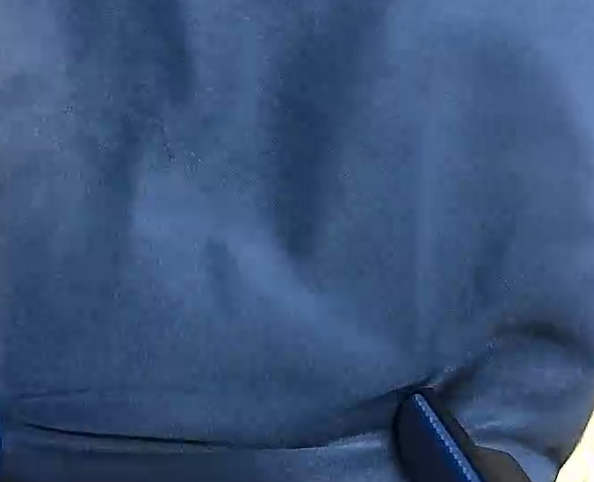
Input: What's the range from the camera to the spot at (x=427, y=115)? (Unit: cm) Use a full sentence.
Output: From where the picture was taken, the spot at (x=427, y=115) is about 9.8 cm away.
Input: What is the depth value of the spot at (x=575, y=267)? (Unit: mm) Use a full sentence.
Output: The range from the camera to the spot at (x=575, y=267) is 101 mm.
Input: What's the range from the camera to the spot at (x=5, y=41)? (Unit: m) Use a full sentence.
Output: In this image, the depth of the spot at (x=5, y=41) is roughly 0.086 m.
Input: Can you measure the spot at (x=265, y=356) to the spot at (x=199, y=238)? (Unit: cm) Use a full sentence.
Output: The spot at (x=265, y=356) and the spot at (x=199, y=238) are 2.3 cm apart.
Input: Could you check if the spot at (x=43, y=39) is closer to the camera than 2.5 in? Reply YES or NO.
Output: NO.
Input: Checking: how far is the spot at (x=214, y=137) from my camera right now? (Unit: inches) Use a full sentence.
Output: The depth of the spot at (x=214, y=137) is 3.7 in.
